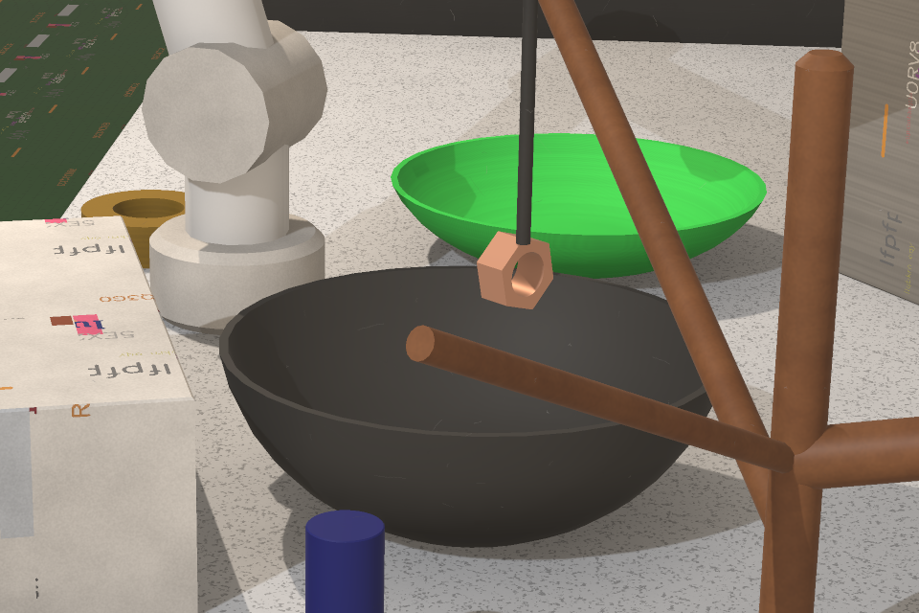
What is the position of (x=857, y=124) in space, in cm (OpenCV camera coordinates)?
(17.3, -7.9, 106.2)

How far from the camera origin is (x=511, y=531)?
0.77 metres

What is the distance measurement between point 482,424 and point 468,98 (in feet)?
1.74

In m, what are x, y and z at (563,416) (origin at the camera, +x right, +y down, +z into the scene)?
(0.037, 0.039, 0.874)

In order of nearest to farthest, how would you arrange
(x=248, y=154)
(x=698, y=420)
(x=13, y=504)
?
(x=698, y=420) → (x=13, y=504) → (x=248, y=154)

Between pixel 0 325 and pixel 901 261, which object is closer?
pixel 0 325

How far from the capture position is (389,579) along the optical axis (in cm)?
77.4

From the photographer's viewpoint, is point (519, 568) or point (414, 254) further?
point (414, 254)

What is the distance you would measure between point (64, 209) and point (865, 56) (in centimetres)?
261.1

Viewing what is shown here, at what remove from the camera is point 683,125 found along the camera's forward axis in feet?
4.38

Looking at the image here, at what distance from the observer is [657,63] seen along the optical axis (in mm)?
1479

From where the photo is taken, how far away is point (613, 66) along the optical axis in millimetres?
1469

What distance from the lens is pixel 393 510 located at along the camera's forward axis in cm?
76.5

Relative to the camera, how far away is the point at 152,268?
3.290 feet

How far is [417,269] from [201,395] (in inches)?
4.01

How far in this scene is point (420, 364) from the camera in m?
0.89

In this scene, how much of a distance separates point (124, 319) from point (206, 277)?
7.58 inches
